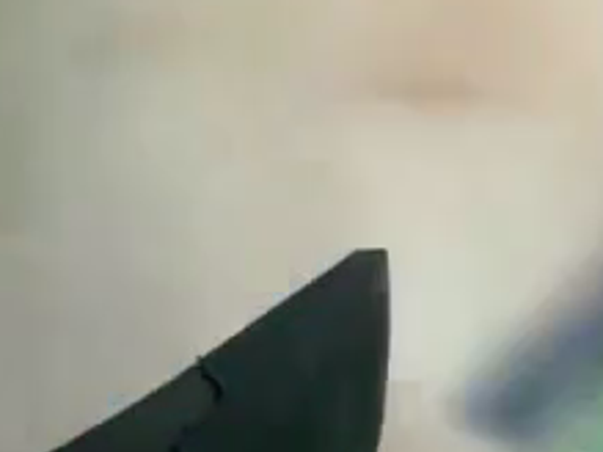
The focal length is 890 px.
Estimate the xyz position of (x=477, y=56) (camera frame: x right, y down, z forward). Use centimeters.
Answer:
(4.6, -4.4, 22.7)

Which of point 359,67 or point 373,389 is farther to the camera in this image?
point 359,67

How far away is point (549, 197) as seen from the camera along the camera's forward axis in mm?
220

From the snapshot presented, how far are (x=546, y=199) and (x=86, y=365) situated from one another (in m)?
0.116

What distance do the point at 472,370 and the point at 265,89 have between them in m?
0.087

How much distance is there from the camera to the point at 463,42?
0.228 metres

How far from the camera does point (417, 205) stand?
0.223m

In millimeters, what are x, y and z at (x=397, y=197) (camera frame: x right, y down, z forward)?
(25, -7, 224)

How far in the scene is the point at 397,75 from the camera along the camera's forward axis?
229 millimetres

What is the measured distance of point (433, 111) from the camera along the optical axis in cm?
22.7

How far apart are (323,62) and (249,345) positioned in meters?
0.159

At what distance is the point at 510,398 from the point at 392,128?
0.073 metres

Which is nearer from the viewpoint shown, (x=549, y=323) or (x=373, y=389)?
(x=373, y=389)

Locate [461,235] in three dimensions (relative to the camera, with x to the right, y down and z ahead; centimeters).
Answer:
(4.0, 0.2, 22.1)

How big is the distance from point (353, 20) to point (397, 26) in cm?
1.2

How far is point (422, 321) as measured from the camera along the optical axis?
0.218 m

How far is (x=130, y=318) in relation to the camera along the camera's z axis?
0.731ft

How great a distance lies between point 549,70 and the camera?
22.5 centimetres

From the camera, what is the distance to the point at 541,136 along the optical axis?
0.222 meters

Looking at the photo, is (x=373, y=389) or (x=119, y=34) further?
(x=119, y=34)
